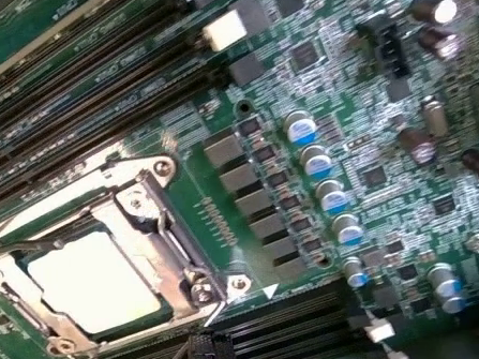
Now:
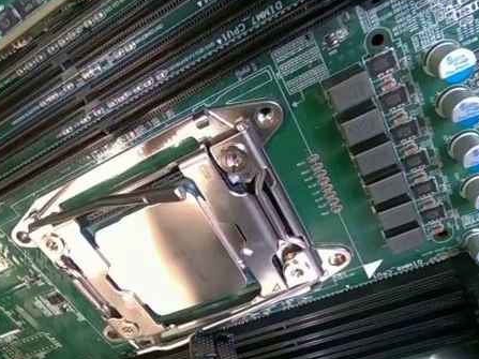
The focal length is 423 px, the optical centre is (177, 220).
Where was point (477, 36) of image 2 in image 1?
[322, 106]
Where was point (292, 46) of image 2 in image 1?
[176, 112]
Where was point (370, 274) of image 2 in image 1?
[270, 296]
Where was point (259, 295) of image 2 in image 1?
[174, 316]
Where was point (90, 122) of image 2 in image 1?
[17, 173]
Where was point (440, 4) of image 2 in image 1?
[289, 82]
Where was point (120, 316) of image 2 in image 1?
[58, 335]
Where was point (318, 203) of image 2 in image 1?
[216, 237]
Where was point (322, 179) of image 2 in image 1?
[216, 217]
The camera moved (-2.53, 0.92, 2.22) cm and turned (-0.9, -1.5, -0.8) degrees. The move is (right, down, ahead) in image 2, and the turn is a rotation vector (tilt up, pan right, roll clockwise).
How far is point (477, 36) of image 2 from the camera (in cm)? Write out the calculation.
Same point in image 1: (322, 106)
Lens distortion: small
With the camera's turn undone = (322, 106) rotated by (0.9, 1.5, 0.8) degrees = (337, 100)
Parallax in x = 337 - 477 = -140 px
Pixels from centre = 337 - 177 = 160 px
Depth = (focal length * move right - pixels from centre * move ahead) / parallax = (423 * (-2.53) - 160 * 2.22) / (-140) = (-1070.19 - 355.2) / (-140) = -1425.39 / (-140) = 10.2 cm
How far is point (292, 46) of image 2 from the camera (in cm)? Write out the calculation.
Same point in image 1: (176, 112)
Lens distortion: small
With the camera's turn undone = (176, 112) rotated by (0.9, 1.5, 0.8) degrees = (189, 105)
Parallax in x = 189 - 292 = -103 px
Pixels from centre = 189 - 177 = 12 px
Depth = (focal length * move right - pixels from centre * move ahead) / parallax = (423 * (-2.53) - 12 * 2.22) / (-103) = (-1070.19 - 26.64) / (-103) = -1096.83 / (-103) = 10.6 cm
